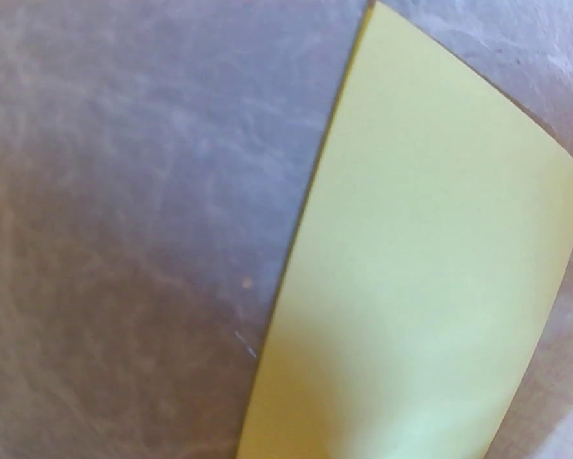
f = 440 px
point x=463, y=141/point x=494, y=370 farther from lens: Point x=494, y=370.
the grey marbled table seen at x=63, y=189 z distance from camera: 4.8 cm.
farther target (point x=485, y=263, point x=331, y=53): Point x=485, y=263.
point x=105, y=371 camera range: 5.5 cm.
